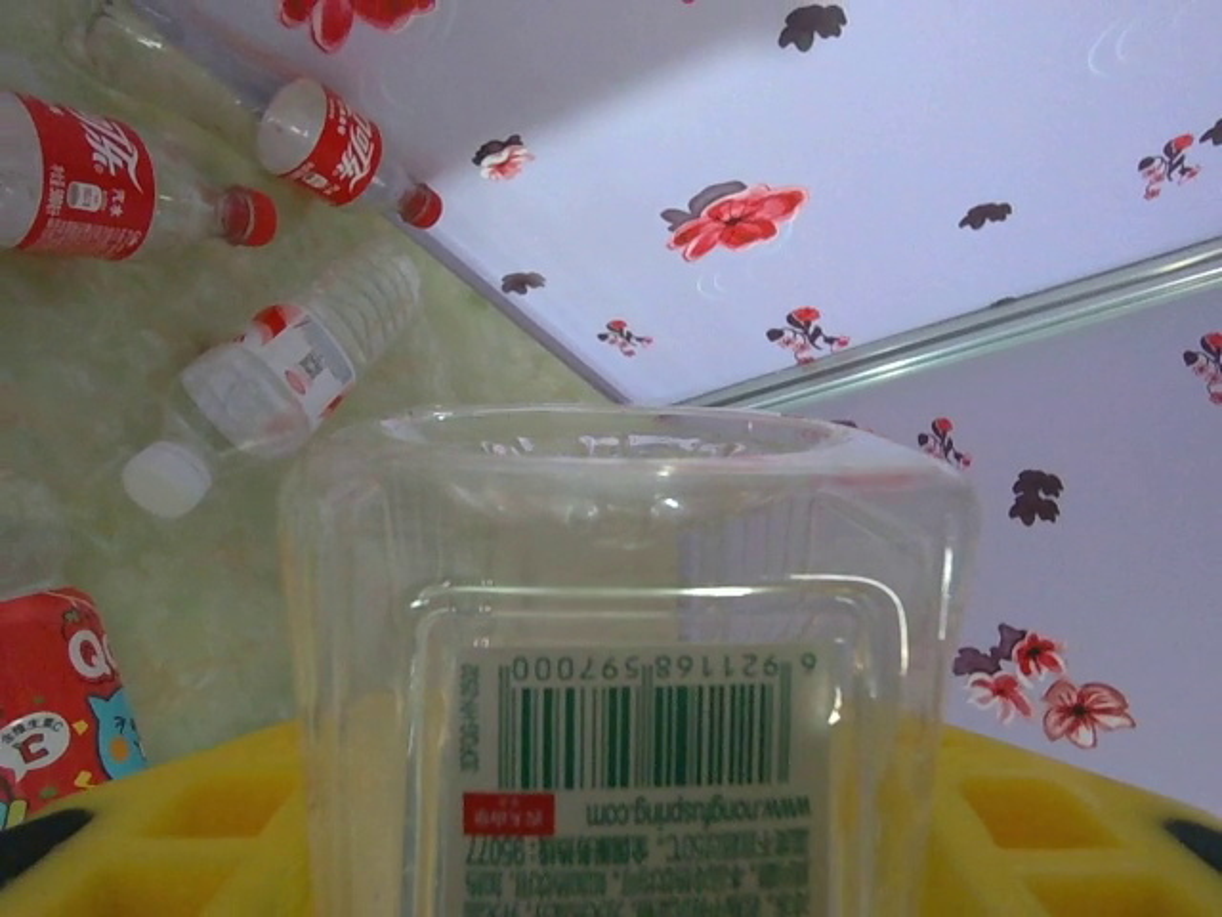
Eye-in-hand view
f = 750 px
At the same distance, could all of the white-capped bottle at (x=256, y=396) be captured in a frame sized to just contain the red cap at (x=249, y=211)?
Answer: no
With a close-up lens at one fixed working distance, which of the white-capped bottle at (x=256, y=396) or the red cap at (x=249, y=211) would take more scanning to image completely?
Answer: the white-capped bottle
